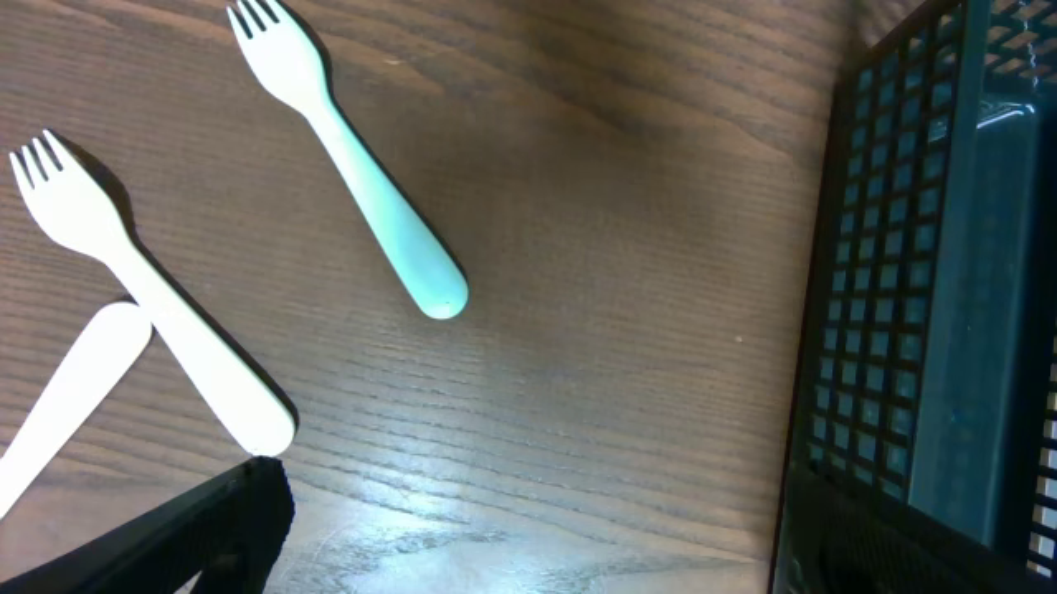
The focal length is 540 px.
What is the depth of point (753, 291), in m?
0.24
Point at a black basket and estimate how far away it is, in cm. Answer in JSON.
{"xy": [927, 411], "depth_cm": 16.1}
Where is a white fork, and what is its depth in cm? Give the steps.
Pixel: (68, 200)
Endpoints: (21, 151), (281, 450)
Span in the image = sqrt((281 - 21)**2 + (450 - 151)**2) = 396 px
Actual span ~ 15.8 cm
Depth = focal length * actual span / span in the image = 540 * 15.8 / 396 = 21.5 cm
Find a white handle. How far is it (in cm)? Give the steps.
Pixel: (111, 340)
Endpoints: (43, 391), (82, 422)
Span in the image = sqrt((82 - 43)**2 + (422 - 391)**2) = 50 px
Actual span ~ 1.9 cm
Depth = focal length * actual span / span in the image = 540 * 1.9 / 50 = 20.5 cm
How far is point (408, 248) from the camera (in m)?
0.23
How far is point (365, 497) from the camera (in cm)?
22.6
